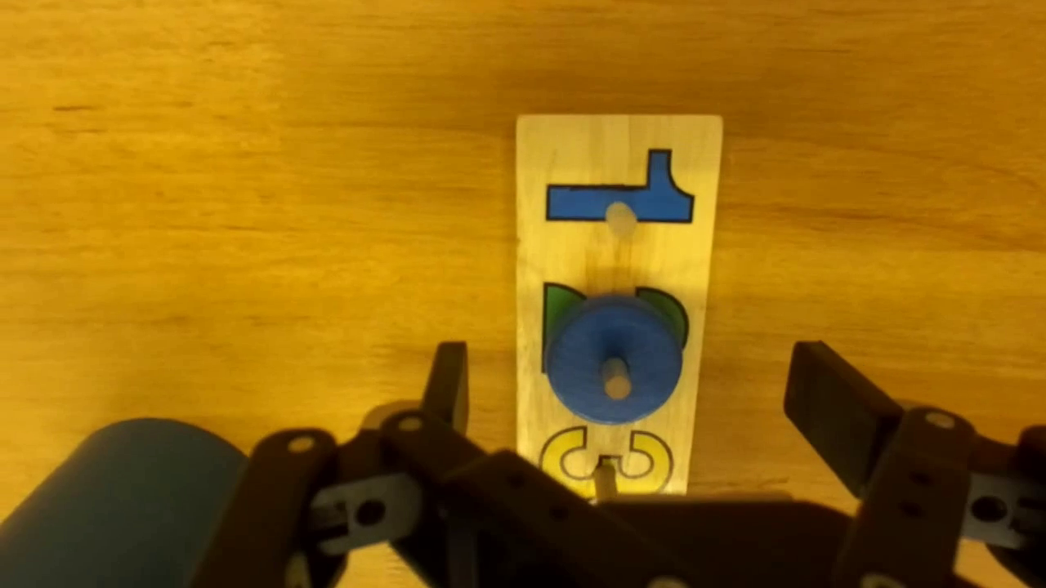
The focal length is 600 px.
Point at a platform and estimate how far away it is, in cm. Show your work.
Position in the image: (564, 253)
Endpoints: (516, 306), (706, 306)
Size in the image = 706 - 516 = 190 px
Real size ~ 5.7 cm
Depth = focal length * real size / size in the image = 600 * 5.7 / 190 = 18.0 cm
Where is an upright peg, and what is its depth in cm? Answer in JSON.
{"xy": [616, 380], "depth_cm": 16.7}
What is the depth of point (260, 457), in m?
0.101
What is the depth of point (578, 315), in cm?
17.0
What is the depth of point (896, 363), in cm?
18.4
